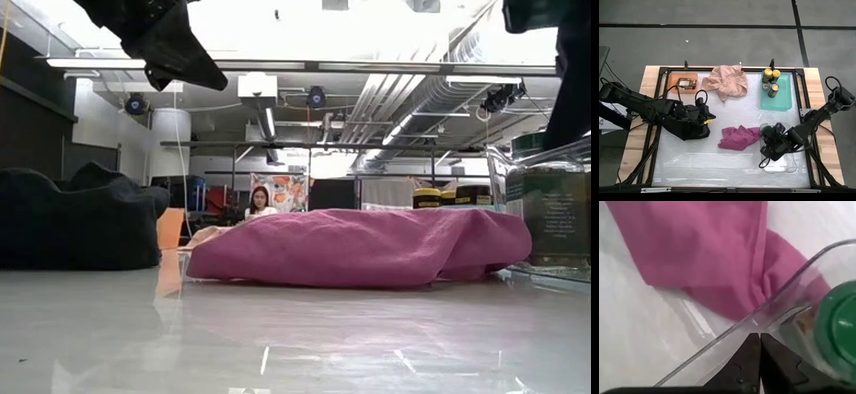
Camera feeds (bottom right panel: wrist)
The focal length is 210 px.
How far does the camera sit from the spot at pixel (627, 317) (inches)? A rough figure will do. Format: JSON
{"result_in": 9}

How far does the spot at pixel (674, 219) sit from the spot at pixel (806, 261) (inches)? A rough figure will do. Format: JSON
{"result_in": 5}

What's the range from the camera to the spot at pixel (710, 217) (inches)? A rough figure will do. Format: JSON
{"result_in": 8}

how far between the spot at pixel (761, 307) and the spot at pixel (710, 217)
Use inches. A rough figure will do. Format: JSON
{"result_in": 4}

How far apart, point to point, are the spot at pixel (702, 230) and the spot at pixel (627, 317) (inches)? A rough figure will do. Format: JSON
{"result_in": 5}

What's the camera's distance to the spot at pixel (761, 307) (inches)? A rough figure will do. Format: JSON
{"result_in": 7}

Depth reading at the spot at pixel (702, 230) (inches)? A rough figure will do. Format: JSON
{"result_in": 7}

